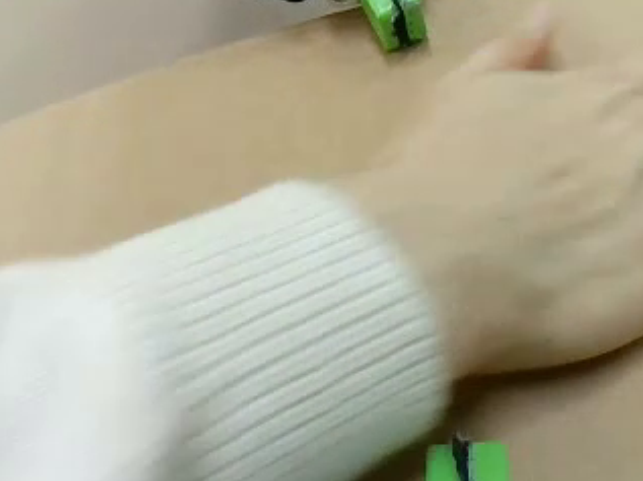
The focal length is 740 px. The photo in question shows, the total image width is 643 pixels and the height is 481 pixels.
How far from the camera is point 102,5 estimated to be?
591 millimetres

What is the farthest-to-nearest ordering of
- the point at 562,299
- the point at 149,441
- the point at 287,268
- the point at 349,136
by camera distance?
the point at 349,136 > the point at 562,299 > the point at 287,268 > the point at 149,441

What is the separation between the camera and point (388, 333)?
13.5 cm

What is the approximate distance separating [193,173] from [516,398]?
134mm

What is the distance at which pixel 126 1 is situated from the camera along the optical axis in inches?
22.98

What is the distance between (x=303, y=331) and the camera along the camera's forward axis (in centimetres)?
12.9

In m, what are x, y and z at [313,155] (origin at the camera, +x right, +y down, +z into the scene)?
(-0.003, -0.028, 0.236)

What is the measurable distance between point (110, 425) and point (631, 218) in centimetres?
12.3

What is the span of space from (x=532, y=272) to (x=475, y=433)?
0.042m

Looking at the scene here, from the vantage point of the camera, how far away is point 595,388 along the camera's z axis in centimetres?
16.5

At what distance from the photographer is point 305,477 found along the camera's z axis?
126mm

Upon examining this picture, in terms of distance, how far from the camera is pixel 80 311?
0.122 meters

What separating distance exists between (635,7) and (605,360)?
0.150 meters

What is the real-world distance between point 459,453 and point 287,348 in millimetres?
42

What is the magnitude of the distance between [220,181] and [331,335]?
0.121 meters

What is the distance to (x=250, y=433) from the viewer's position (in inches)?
4.72

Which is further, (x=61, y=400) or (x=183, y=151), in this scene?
(x=183, y=151)

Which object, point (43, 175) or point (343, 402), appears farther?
point (43, 175)

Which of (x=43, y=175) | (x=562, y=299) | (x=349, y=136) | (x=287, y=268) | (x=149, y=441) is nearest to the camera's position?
(x=149, y=441)

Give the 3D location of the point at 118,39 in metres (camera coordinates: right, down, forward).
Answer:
(-0.158, -0.155, 0.541)

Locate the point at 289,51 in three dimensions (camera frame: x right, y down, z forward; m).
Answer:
(-0.013, -0.073, 0.279)

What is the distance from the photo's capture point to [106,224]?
0.792 feet

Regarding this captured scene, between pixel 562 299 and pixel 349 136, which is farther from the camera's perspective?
pixel 349 136
